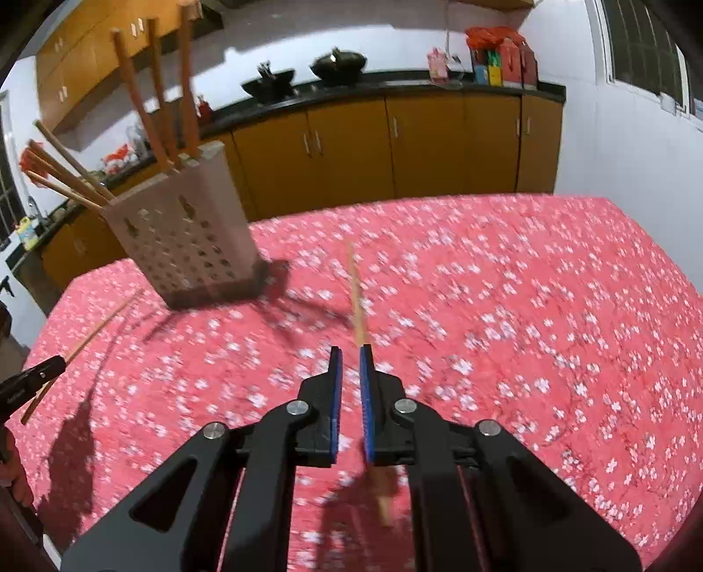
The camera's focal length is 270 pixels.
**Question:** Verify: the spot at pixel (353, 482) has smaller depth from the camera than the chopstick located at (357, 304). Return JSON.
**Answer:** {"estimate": true}

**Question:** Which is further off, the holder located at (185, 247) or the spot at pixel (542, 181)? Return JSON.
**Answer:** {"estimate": "spot at pixel (542, 181)"}

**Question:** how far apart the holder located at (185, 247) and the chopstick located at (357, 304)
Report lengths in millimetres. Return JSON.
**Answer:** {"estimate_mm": 165}

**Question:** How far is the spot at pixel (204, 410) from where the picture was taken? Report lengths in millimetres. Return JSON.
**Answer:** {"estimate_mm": 169}

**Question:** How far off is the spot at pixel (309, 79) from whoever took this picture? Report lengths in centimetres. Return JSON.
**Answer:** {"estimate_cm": 133.6}

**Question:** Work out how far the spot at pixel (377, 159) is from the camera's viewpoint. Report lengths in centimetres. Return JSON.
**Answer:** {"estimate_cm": 125.2}

